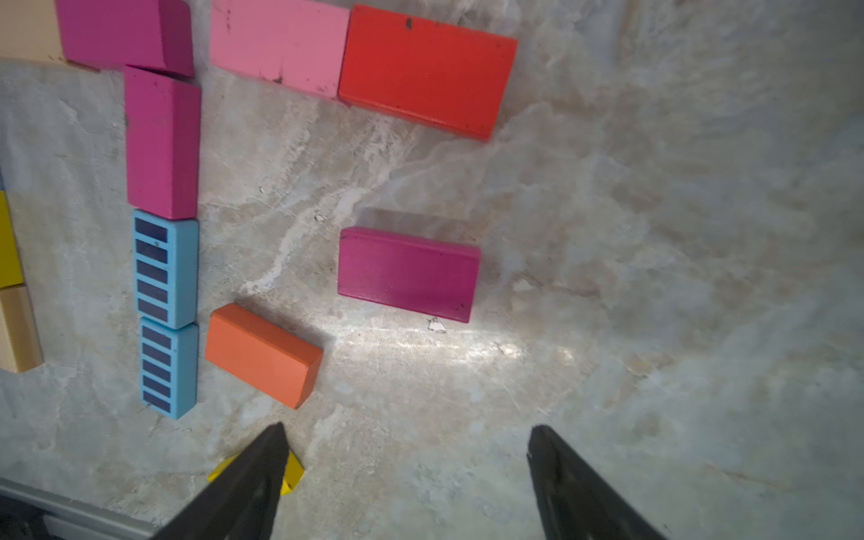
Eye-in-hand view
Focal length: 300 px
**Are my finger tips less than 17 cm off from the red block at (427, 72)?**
yes

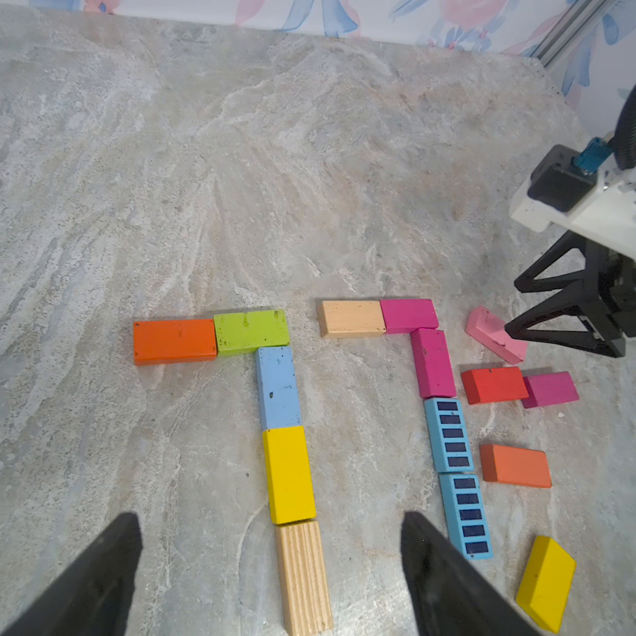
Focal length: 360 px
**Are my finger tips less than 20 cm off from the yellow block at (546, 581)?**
no

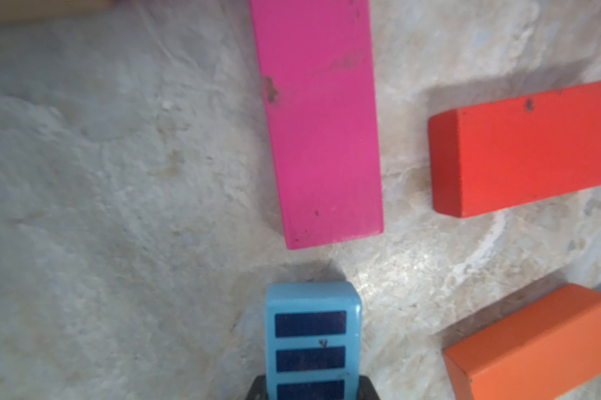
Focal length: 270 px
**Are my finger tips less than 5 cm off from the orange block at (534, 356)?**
no

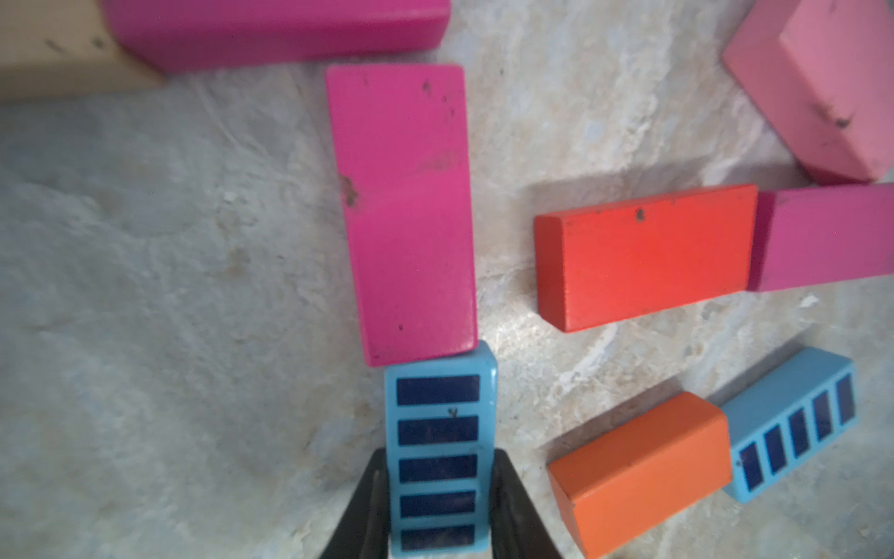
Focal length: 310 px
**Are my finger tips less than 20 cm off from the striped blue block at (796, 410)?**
yes

